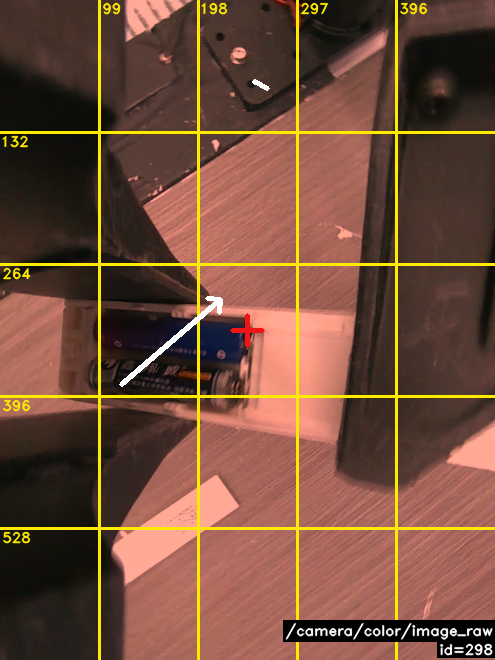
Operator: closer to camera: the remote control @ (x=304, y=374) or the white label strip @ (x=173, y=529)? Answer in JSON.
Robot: {"result": "remote control"}
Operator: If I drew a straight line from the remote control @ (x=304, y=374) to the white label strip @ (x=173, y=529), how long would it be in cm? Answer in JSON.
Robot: {"result_cm": 25.9}
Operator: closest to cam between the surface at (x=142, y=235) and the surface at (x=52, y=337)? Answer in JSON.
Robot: {"result": "surface at (x=142, y=235)"}
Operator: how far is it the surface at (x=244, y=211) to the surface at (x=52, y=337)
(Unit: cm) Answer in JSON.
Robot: {"result_cm": 16.8}
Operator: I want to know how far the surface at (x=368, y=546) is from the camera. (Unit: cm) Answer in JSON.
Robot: {"result_cm": 32.7}
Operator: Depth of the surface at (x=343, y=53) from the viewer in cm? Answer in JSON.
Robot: {"result_cm": 34.9}
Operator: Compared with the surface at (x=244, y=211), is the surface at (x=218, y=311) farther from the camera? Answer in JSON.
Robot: {"result": false}
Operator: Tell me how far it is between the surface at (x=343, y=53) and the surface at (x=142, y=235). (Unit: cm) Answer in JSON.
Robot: {"result_cm": 33.2}
